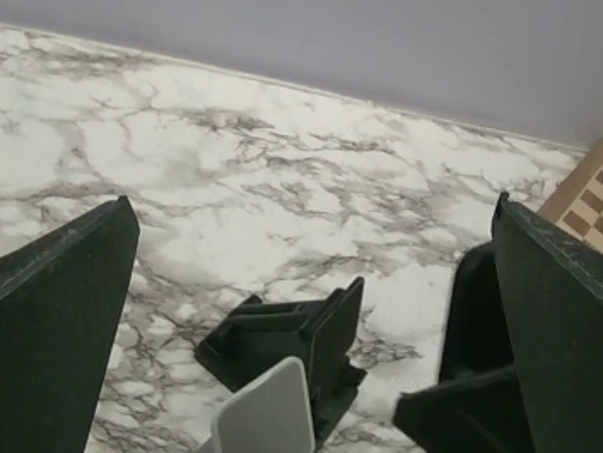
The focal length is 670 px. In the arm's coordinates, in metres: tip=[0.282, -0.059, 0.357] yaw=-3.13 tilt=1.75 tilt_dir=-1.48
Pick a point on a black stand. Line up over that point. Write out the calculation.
Black stand: pixel (262, 332)
Where the gripper would land: below the picture
Offset right in the picture ≈ 0.065 m
Offset up in the picture ≈ 0.172 m
Picture right, in the arm's axes = (cos(yaw), sin(yaw)) = (cos(-3.13), sin(-3.13)) = (-1.000, -0.012)
Picture up, in the arm's axes = (-sin(yaw), cos(yaw)) = (0.012, -1.000)
Move = offset right × picture right + offset up × picture up = 0.065 × (-1.000, -0.012) + 0.172 × (0.012, -1.000) = (-0.063, -0.173) m
New position = tip + move = (0.282, -0.059) + (-0.063, -0.173) = (0.219, -0.232) m
Distance to move = √((-0.063)² + (-0.173)²) = 0.184 m
Lined up before the move (within 0.02 m)? 0.184 ≥ 0.02, so no
